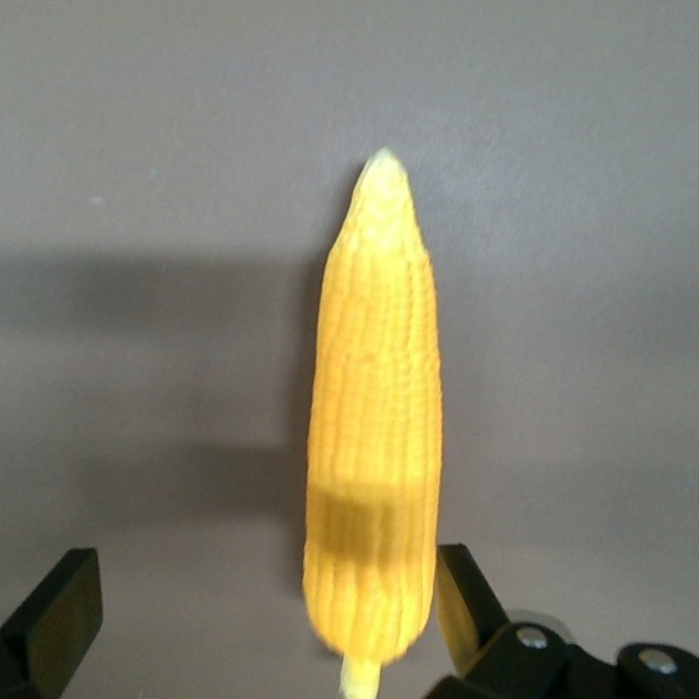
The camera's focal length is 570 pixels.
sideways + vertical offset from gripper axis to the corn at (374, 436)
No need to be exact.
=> You'd move 3cm to the right and 3cm up.
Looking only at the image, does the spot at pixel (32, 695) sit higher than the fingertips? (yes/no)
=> No.
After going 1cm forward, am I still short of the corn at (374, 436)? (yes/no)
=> Yes.
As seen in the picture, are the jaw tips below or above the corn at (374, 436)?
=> In the picture, the jaw tips are below the corn at (374, 436).
